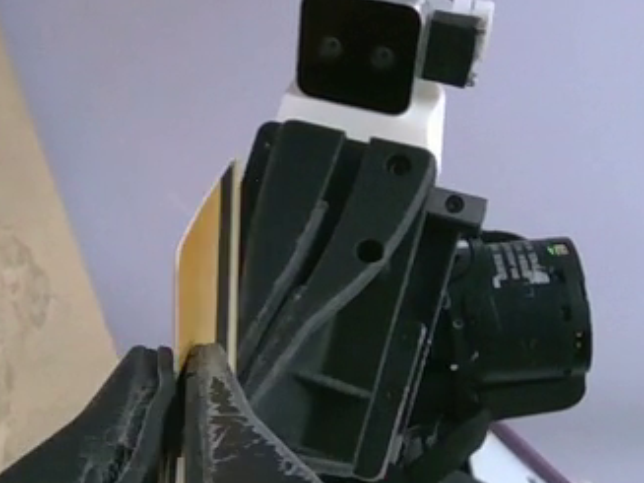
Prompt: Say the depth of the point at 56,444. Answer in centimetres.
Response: ~9.2 cm

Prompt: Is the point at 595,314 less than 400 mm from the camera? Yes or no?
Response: No

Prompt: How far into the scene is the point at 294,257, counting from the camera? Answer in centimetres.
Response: ~23.9 cm

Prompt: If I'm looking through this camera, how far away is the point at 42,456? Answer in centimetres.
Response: ~9.0 cm

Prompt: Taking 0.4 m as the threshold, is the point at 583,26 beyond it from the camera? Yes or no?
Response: Yes

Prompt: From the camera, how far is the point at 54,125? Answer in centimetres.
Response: ~74.0 cm

